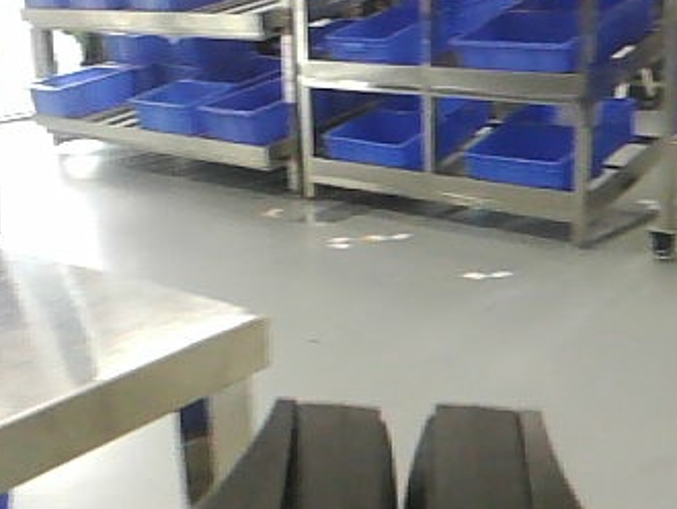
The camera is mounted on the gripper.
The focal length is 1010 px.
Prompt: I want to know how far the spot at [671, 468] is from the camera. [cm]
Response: 198.7 cm or so.

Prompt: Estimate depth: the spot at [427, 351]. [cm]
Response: Approximately 258.2 cm.

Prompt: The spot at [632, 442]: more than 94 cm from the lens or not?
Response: Yes

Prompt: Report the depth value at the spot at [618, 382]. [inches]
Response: Roughly 92.1 in.

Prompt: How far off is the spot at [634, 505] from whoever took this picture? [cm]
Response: Roughly 188.4 cm.

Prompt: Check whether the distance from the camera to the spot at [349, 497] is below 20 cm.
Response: Yes

